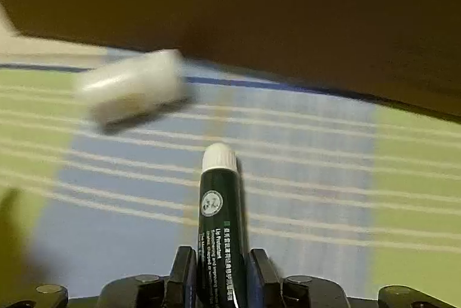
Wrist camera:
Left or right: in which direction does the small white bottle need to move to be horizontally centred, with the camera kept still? Right
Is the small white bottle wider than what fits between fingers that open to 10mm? Yes
